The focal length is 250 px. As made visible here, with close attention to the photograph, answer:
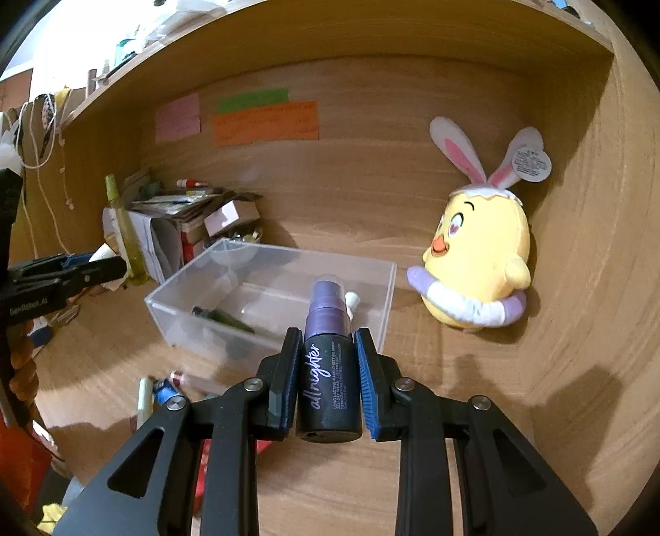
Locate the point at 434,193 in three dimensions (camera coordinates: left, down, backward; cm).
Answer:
(-16.4, -12.0, -34.5)

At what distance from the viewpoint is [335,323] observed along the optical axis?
11.2 cm

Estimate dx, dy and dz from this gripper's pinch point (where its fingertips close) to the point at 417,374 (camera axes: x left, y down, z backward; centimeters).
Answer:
(-9.7, 7.2, -11.7)

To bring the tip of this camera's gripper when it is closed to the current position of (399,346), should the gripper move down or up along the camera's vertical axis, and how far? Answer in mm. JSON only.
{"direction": "down", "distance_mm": 49}

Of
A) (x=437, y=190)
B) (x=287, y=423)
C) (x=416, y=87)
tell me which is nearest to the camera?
(x=287, y=423)

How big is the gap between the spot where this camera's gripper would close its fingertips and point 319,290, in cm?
2.8

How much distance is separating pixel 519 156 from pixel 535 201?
64 mm

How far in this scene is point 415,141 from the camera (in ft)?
1.03

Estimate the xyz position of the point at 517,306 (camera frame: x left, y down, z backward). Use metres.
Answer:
(-0.205, 0.036, -0.215)

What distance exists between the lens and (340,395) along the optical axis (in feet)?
0.28

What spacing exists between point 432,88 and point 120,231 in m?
0.55

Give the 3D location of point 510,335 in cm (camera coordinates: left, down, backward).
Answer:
(-25.4, 8.5, -27.6)

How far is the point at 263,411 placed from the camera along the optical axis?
0.07 metres

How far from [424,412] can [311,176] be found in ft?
1.27

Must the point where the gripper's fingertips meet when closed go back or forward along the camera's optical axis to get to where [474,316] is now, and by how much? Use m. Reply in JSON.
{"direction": "forward", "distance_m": 0.087}

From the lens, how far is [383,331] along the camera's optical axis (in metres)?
0.20

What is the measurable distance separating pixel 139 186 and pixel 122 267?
416 millimetres

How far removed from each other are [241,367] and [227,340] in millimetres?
46

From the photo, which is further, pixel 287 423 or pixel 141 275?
pixel 141 275

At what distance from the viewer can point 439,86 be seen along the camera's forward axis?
10.09 inches

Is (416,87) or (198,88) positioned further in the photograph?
(198,88)

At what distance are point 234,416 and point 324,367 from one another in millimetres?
43

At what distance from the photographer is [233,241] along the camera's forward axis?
0.36m

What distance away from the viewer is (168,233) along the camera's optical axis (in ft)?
1.21

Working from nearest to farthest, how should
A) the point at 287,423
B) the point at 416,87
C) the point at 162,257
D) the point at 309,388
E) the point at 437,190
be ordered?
the point at 287,423 → the point at 309,388 → the point at 416,87 → the point at 437,190 → the point at 162,257

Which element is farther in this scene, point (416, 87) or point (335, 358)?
point (416, 87)

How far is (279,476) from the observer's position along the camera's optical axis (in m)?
0.16
